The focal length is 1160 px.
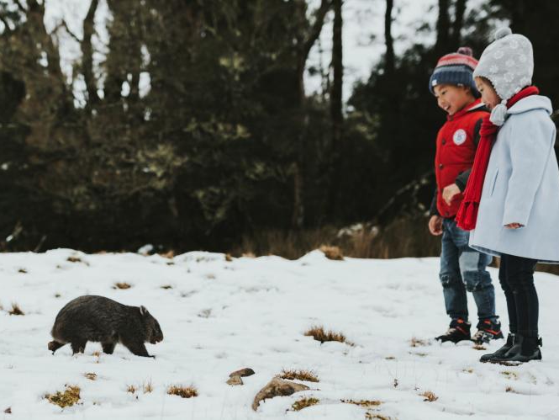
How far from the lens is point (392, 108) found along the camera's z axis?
29.3 meters

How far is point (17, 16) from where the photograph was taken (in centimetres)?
3658

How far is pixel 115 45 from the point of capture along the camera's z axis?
2344 cm

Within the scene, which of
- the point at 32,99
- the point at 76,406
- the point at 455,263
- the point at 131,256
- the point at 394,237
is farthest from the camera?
the point at 32,99

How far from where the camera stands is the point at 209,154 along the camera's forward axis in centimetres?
2432

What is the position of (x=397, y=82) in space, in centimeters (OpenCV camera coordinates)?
(293, -318, 2881)

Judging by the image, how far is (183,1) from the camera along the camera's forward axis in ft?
83.0

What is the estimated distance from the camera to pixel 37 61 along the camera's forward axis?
24.5m

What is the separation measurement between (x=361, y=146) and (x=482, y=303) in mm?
20821

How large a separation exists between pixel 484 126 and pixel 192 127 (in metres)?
16.4

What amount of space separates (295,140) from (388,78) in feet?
17.6

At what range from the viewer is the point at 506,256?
720 cm

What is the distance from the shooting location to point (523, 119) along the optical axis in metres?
6.90

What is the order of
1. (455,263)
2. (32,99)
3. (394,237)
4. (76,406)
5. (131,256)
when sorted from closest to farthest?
1. (76,406)
2. (455,263)
3. (131,256)
4. (394,237)
5. (32,99)

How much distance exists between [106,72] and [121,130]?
48.9 inches

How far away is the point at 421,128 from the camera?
27.6m

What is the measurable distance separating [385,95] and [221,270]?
53.4 ft

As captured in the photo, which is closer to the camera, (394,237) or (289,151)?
(394,237)

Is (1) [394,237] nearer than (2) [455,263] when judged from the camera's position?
No

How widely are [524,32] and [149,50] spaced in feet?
25.6

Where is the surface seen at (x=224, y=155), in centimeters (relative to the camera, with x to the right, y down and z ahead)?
(-113, -113, 2394)

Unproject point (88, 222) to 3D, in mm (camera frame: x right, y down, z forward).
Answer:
(-4170, 276, 25229)
